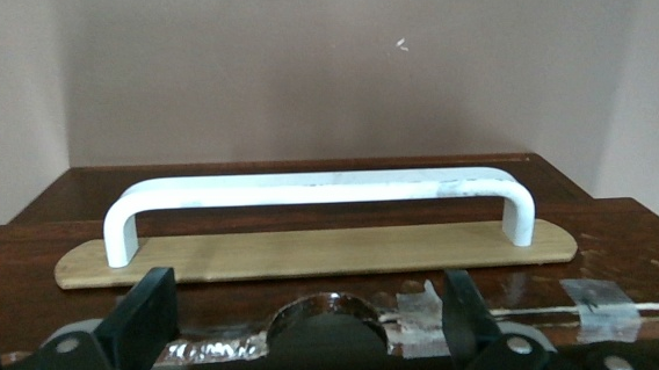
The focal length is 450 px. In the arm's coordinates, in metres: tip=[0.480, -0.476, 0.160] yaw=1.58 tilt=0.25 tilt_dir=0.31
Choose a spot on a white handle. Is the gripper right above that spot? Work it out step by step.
White handle: at (312, 196)
Where the gripper would land: (310, 273)
Error right in the image ≈ 0.002 m
Error up in the image ≈ 0.029 m
Image right, in the arm's axes = (cos(yaw), sin(yaw)) = (cos(1.58), sin(1.58)) = (-0.009, 1.000)
Image up, in the arm's axes = (-sin(yaw), cos(yaw)) = (-1.000, -0.009)
Move = error right × image right + error up × image up = 0.002 × (-0.009, 1.000) + 0.029 × (-1.000, -0.009) = (-0.029, 0.002) m
New position = tip + move = (0.480, -0.476) + (-0.029, 0.002) = (0.451, -0.474) m
Length of the move = √((-0.029)² + 0.002²) = 0.029 m
Lined up (within 0.02 m)? 0.029 ≥ 0.02, so no
